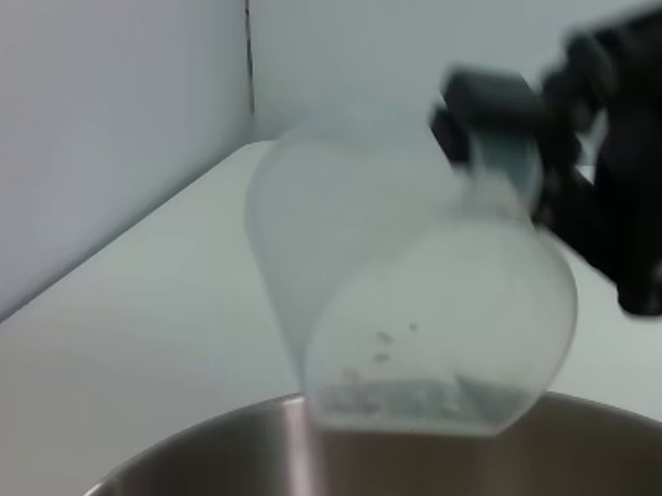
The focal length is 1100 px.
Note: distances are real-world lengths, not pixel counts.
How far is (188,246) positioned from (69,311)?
3.99 inches

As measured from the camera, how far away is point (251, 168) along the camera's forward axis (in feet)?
2.634

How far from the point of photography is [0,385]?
527mm

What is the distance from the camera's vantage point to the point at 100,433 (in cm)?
48.7

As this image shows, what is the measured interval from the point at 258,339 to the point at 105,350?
78mm

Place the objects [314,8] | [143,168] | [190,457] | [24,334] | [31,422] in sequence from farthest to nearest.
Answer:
[314,8] → [143,168] → [24,334] → [31,422] → [190,457]

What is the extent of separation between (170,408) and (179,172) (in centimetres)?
28.8

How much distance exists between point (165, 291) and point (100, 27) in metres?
0.161

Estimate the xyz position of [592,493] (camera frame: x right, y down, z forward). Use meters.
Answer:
(0.078, 0.073, 0.330)

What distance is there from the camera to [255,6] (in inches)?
32.80

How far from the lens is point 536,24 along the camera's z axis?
0.770m

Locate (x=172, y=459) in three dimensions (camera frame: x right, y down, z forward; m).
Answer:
(-0.045, 0.060, 0.313)

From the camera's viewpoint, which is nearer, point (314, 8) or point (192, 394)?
point (192, 394)

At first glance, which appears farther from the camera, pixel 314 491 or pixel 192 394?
pixel 192 394

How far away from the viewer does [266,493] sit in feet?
1.092

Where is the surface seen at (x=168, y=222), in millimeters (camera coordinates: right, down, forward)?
(-105, -16, 711)

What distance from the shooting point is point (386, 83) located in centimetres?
82.4

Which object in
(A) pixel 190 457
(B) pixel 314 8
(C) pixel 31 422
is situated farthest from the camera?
(B) pixel 314 8

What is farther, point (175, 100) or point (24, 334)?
point (175, 100)

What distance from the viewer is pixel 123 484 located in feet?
0.983

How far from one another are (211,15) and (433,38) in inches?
6.32

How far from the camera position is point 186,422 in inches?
19.42

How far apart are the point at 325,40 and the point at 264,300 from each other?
29.1 centimetres
